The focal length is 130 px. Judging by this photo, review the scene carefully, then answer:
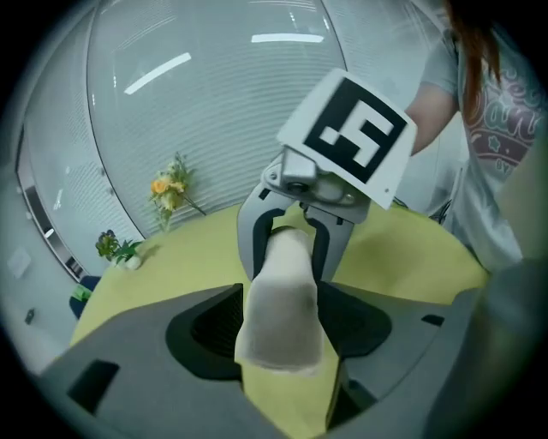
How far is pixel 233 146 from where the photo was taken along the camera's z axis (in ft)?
1.302

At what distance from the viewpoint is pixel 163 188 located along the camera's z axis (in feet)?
0.981

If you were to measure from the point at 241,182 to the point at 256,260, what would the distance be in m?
0.392

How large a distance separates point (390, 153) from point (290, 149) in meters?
0.079

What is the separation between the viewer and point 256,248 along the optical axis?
0.456 feet

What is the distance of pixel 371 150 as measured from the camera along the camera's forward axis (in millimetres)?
78

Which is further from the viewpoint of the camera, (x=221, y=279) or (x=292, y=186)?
(x=221, y=279)

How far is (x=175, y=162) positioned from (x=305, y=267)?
1.587 feet

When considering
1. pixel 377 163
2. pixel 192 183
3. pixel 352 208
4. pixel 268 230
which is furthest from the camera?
pixel 192 183

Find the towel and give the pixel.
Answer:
[282,318]

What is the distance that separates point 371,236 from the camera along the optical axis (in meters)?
0.220

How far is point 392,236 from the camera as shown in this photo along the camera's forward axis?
203 millimetres

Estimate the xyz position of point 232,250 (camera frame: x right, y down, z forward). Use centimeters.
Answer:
(-10.1, 6.9, 27.3)

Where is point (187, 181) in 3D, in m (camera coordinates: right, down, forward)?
(-0.321, -0.136, 0.391)

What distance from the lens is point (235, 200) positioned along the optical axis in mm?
494

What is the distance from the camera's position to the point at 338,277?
175mm

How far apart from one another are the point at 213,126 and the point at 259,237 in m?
0.437

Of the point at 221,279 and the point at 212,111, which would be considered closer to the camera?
the point at 221,279
